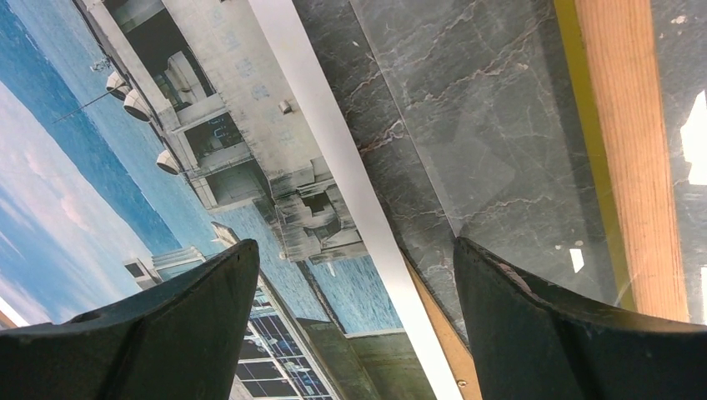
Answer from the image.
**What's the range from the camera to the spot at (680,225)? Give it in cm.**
12.7 centimeters

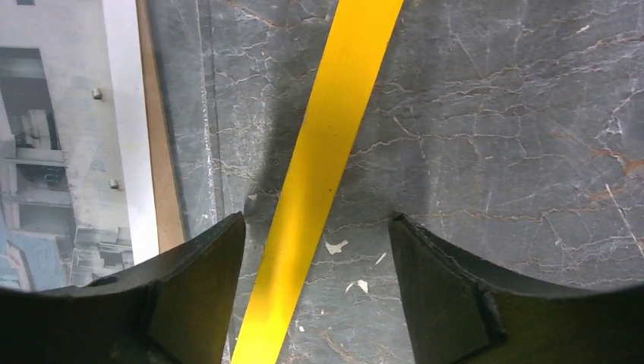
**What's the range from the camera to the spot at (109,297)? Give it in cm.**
5.4 centimeters

